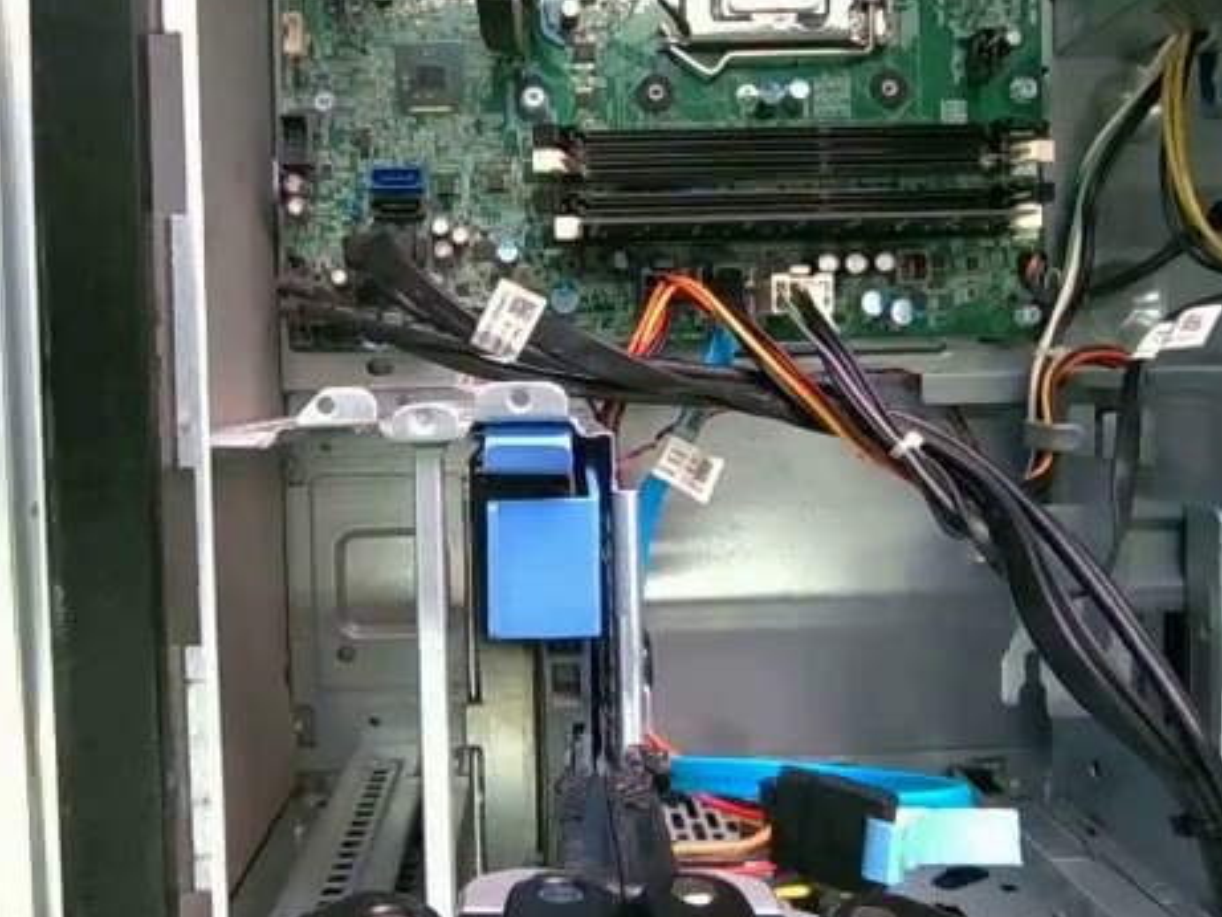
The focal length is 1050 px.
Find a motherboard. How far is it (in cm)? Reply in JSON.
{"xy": [629, 22], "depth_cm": 33.4}
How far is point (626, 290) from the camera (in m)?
0.334
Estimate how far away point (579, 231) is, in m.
0.313
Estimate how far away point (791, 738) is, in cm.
35.7
